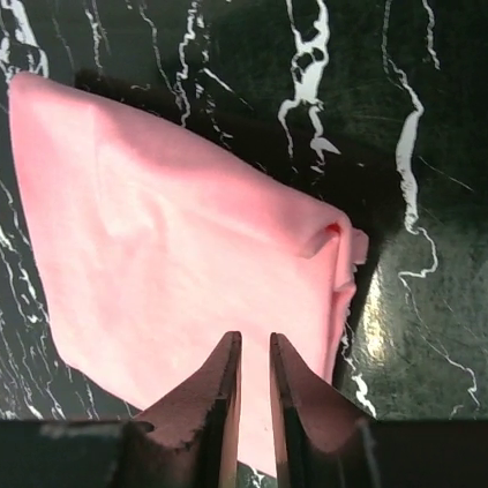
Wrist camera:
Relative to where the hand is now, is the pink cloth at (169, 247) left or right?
Left.
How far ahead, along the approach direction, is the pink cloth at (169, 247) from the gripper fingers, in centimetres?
8.4 centimetres.
